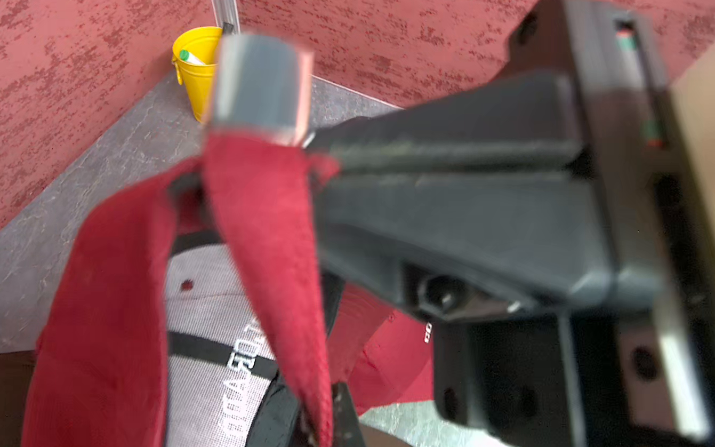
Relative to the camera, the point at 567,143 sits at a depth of 7.3 cm.
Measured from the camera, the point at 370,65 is 67.7 cm away.
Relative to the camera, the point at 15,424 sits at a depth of 27.4 cm.
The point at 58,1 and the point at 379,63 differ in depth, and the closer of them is the point at 58,1.
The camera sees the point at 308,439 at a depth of 7.6 cm.
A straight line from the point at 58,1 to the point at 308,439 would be 57.4 cm long.
